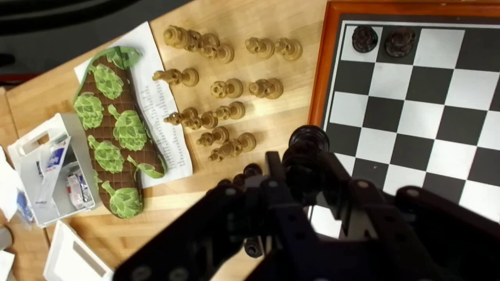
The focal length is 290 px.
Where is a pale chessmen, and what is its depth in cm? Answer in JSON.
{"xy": [264, 88], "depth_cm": 36.1}
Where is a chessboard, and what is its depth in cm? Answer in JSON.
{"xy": [410, 120], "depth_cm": 33.6}
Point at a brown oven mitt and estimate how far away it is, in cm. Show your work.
Location: (125, 154)
Opposite edges: (100, 52), (137, 214)
Size in the image = sqrt((137 - 100)^2 + (214 - 52)^2) = 166 px
Physical size ≈ 30.2 cm
Distance = focal length * physical size / size in the image = 290 * 30.2 / 166 = 52.8 cm
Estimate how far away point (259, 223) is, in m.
0.119
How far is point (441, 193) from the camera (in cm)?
33.7
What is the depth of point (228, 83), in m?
0.428
